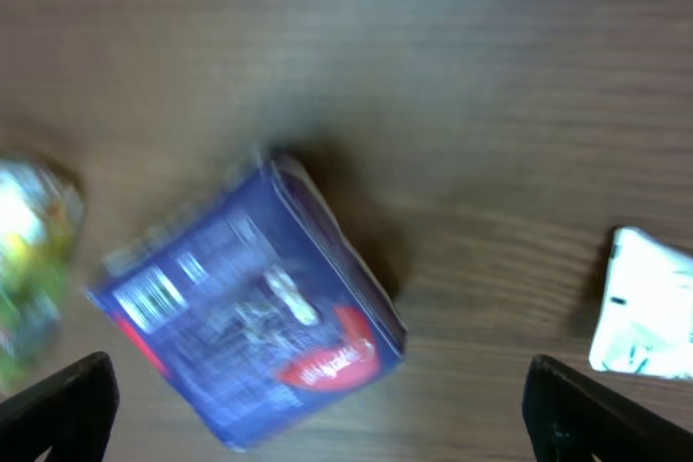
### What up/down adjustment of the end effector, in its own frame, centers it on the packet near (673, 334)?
Down: 3.5 inches

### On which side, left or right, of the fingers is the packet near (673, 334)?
right

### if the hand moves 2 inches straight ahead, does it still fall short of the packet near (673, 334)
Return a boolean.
True

